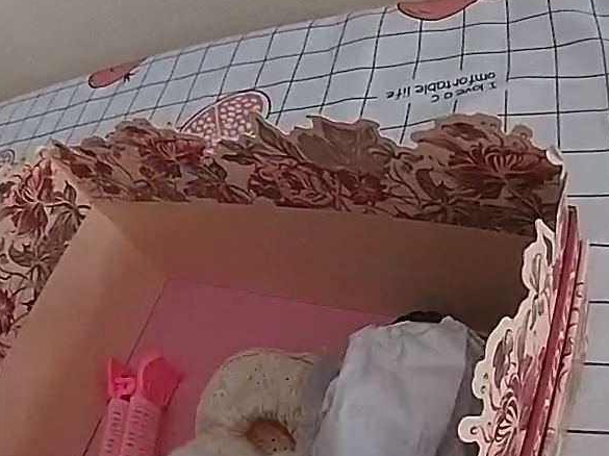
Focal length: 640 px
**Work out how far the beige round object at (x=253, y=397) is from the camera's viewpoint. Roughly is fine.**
Depth: 256 mm.

